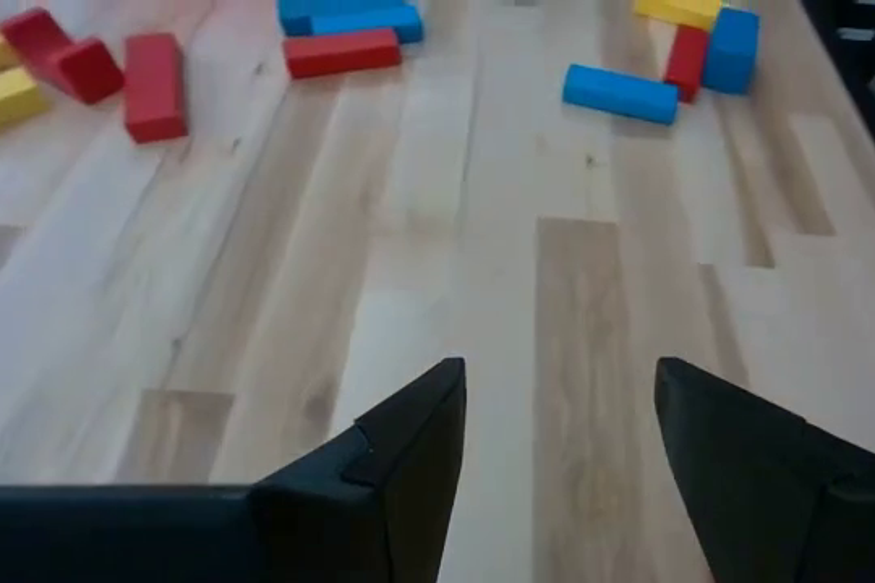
**Question:** Should a gripper that must stay clear of the red block @ column 320, row 55 avoid moving right from the yellow block @ column 17, row 102, as seen by the camera?
**Answer:** yes

**Question:** If the arm must approach the red block @ column 320, row 55 from the side without crossing over the yellow block @ column 17, row 102 in the image, should it come from the left or right?
**Answer:** right

